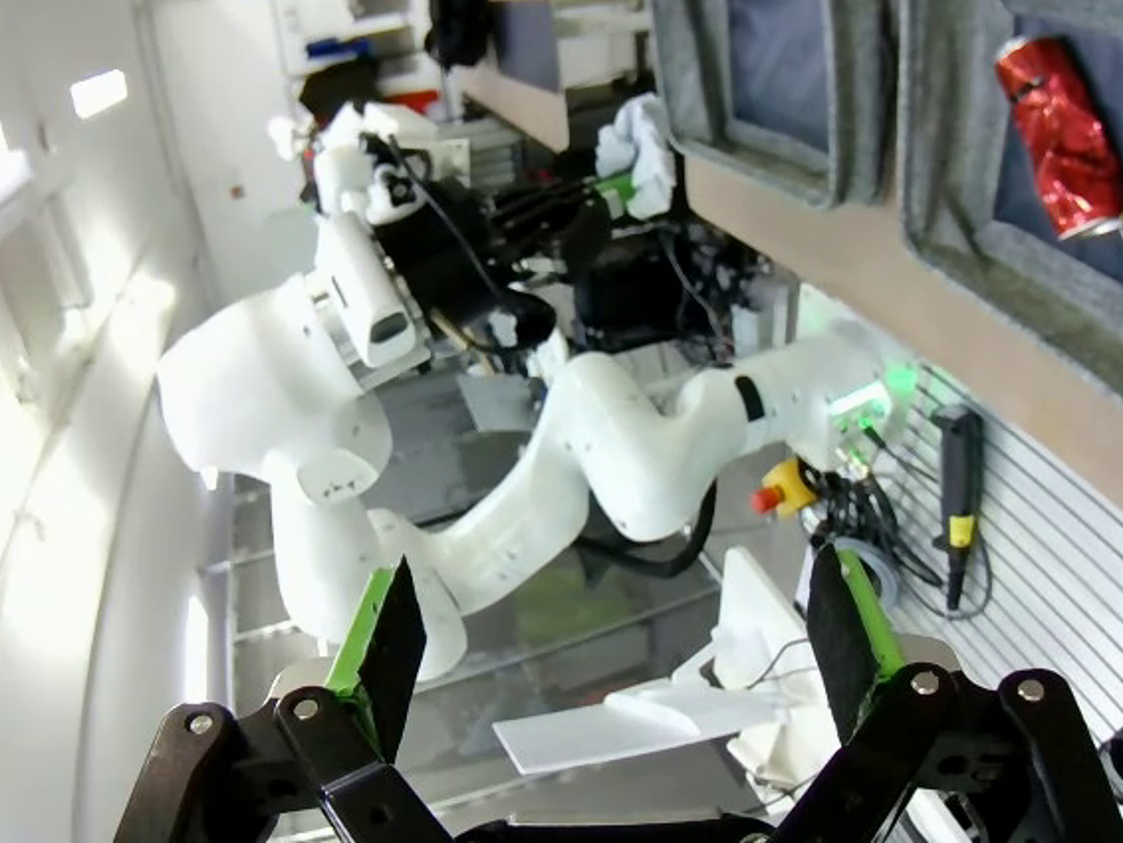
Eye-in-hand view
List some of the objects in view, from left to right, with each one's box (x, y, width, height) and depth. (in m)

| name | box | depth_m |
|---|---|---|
| white cloth | [595, 93, 82, 127] | 0.449 |
| black handheld tool | [933, 405, 51, 206] | 0.712 |

